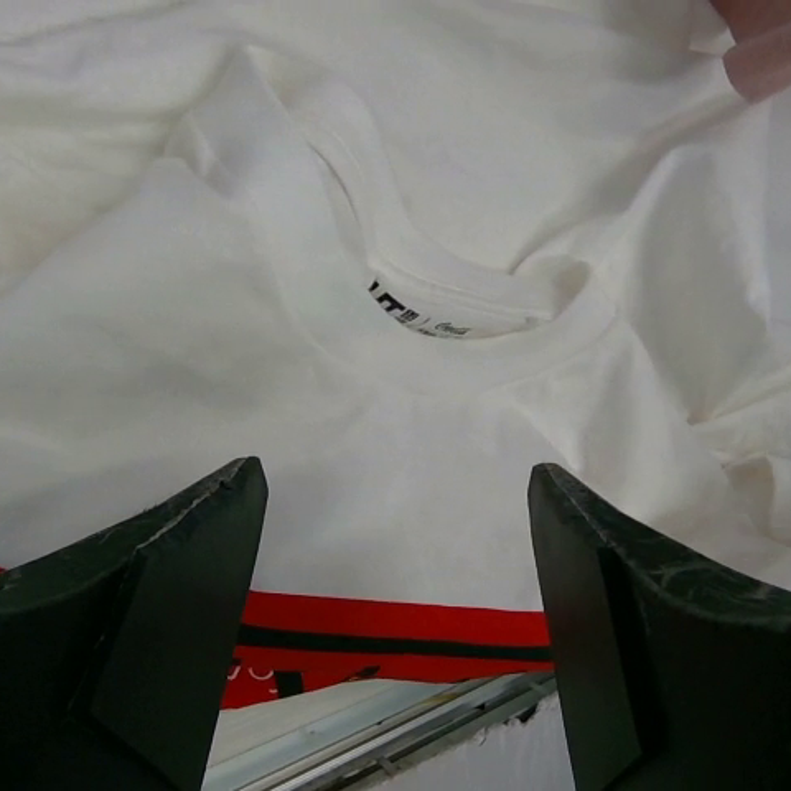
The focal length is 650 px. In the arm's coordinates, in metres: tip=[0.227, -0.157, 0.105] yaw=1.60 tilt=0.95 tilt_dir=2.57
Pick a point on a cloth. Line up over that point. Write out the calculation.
Cloth: at (163, 205)
Going straight down, the gripper lands at: (279, 434)
Offset right in the image ≈ -0.031 m
Offset up in the image ≈ 0.064 m
Image right, in the arm's axes = (cos(yaw), sin(yaw)) = (cos(1.60), sin(1.60)) = (-0.029, 1.000)
Image up, in the arm's axes = (-sin(yaw), cos(yaw)) = (-1.000, -0.029)
Move = offset right · image right + offset up · image up = -0.031 · (-0.029, 1.000) + 0.064 · (-1.000, -0.029) = (-0.063, -0.033) m
Goal = tip + move = (0.227, -0.157) + (-0.063, -0.033) = (0.164, -0.190) m
Distance to move = √((-0.063)² + (-0.033)²) = 0.071 m
Lined up before the move (within 0.02 m)? 0.071 ≥ 0.02, so no
